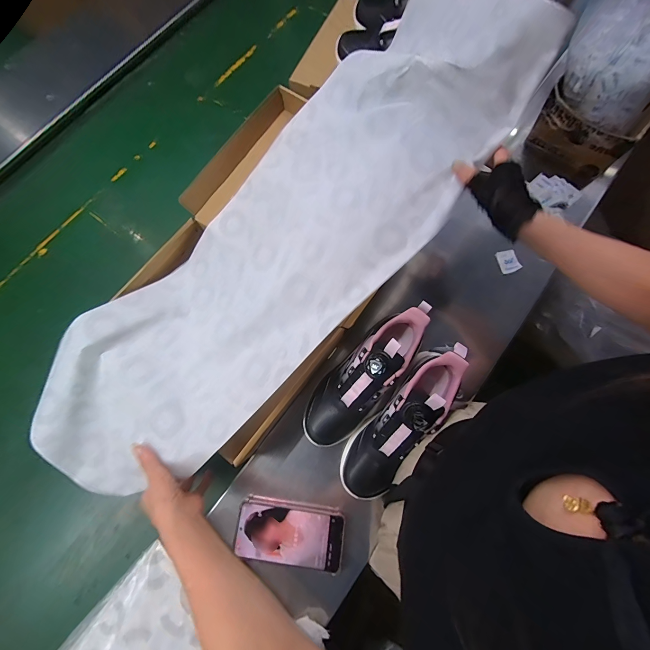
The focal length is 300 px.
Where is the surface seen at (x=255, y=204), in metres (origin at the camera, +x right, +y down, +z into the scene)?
(-0.110, -0.192, 0.484)

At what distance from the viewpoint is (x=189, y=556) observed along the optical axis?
334 millimetres

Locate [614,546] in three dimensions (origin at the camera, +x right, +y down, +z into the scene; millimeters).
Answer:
(132, 101, 138)

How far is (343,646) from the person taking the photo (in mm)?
664

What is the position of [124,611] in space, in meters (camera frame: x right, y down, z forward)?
(-0.249, 0.358, 0.391)

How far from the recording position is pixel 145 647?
1.254ft

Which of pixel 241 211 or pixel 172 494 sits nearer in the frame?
pixel 172 494

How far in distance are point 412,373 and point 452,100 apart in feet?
1.253

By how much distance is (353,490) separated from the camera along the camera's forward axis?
446mm

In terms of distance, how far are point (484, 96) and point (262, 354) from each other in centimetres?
45.3

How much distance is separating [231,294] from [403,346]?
0.941 feet

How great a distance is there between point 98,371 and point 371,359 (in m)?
0.395

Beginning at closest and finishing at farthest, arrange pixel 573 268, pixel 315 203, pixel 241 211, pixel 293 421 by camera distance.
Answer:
pixel 573 268, pixel 315 203, pixel 241 211, pixel 293 421

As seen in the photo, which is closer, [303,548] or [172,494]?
[172,494]

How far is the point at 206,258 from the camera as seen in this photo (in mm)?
508

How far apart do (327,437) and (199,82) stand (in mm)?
844

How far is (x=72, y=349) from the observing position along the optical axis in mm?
438

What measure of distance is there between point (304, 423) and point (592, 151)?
703 millimetres

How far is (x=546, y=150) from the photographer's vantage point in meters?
0.594

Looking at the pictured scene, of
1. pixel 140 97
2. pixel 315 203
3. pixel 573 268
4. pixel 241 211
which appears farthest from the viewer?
pixel 140 97

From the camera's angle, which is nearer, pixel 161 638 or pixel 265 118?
pixel 161 638

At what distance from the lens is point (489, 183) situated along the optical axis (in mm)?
391

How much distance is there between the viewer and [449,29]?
15.01 inches
